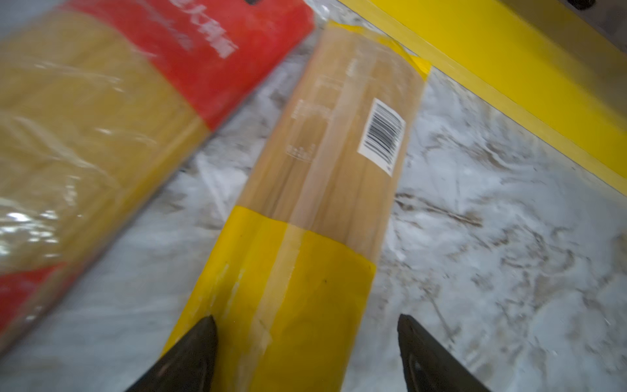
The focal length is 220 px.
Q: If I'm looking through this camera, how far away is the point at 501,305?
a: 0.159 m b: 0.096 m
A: a
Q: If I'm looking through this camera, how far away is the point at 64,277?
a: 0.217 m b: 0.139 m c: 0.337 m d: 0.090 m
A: d
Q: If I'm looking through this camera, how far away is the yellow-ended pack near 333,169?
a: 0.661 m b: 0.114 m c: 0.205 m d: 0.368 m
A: b
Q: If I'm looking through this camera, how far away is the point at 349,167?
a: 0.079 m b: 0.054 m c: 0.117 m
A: c
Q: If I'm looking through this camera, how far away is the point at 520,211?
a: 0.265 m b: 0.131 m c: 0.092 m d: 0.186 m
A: d
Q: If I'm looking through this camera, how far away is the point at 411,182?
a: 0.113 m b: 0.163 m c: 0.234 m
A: b
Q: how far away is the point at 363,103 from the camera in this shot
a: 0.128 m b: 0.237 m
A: a
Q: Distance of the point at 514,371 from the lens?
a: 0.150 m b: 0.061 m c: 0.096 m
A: a
